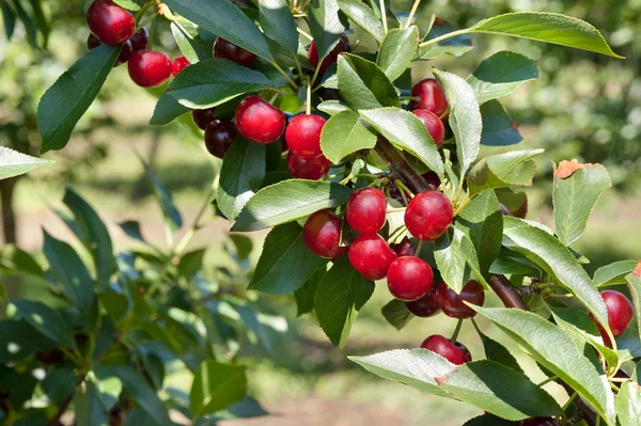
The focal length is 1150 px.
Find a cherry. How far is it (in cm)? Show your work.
Location: (428, 215)
Endpoints: (415, 236), (443, 194)
Size in pixels = √((443 - 415)² + (236 - 194)²) = 50 px
Actual size ≈ 2.0 cm
Distance from the camera = focal length · actual size / size in pixels = 1150 · 2.0 / 50 = 46.0 cm
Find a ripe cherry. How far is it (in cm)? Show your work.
Location: (260, 120)
Endpoints: (238, 106), (280, 135)
Size in pixels = √((280 - 238)² + (135 - 106)²) = 51 px
Actual size ≈ 2.1 cm
Distance from the camera = focal length · actual size / size in pixels = 1150 · 2.1 / 51 = 47.4 cm
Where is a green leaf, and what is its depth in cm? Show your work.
Location: (547, 30)
Endpoints: (471, 27), (621, 57)
Size in pixels = √((621 - 471)² + (57 - 27)²) = 153 px
Actual size ≈ 6.2 cm
Distance from the camera = focal length · actual size / size in pixels = 1150 · 6.2 / 153 = 46.6 cm
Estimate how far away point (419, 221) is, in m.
0.442
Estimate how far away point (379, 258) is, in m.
0.463
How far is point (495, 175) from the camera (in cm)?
42.9
